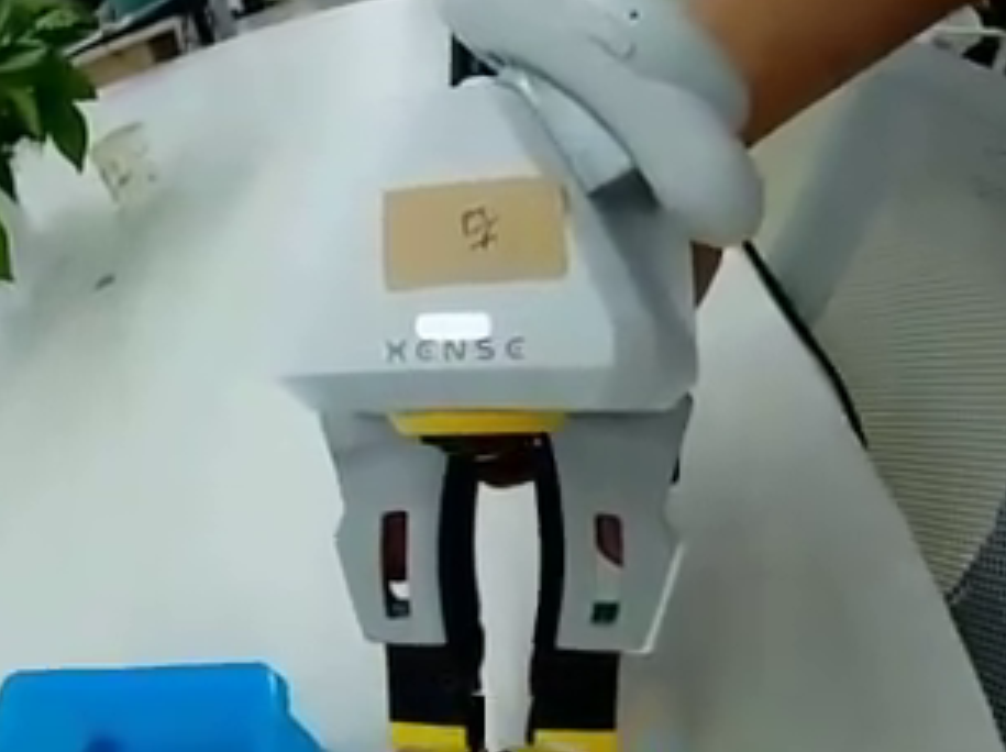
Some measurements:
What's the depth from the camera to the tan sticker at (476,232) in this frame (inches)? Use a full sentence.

The distance between the lens and the tan sticker at (476,232) is 3.6 inches.

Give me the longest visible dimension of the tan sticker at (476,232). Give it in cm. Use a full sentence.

Taking its longest dimension, the tan sticker at (476,232) measures about 2.5 centimeters.

